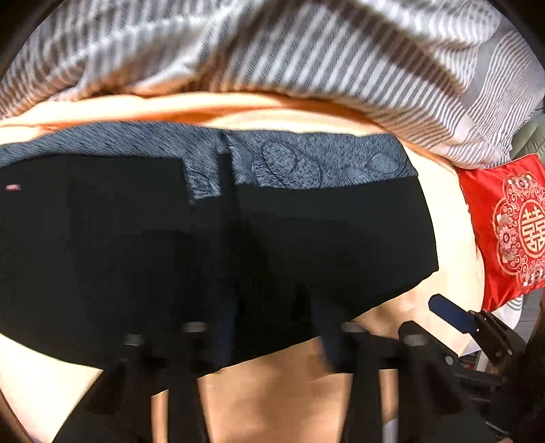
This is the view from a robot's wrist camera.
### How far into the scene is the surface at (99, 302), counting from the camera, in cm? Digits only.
10.7

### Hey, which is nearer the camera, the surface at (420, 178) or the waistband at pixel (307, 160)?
waistband at pixel (307, 160)

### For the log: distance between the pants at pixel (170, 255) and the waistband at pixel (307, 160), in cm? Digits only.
12.2

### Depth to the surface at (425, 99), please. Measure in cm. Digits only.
17.5

